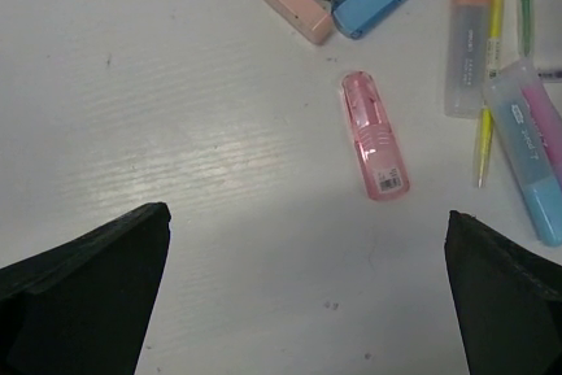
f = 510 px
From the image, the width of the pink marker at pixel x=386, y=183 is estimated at 0.024 m.
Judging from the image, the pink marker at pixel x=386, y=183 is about 0.083 m long.
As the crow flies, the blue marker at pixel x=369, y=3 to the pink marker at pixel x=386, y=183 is 0.116 m.
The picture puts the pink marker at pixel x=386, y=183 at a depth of 0.321 m.
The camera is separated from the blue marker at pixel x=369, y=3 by 0.326 m.
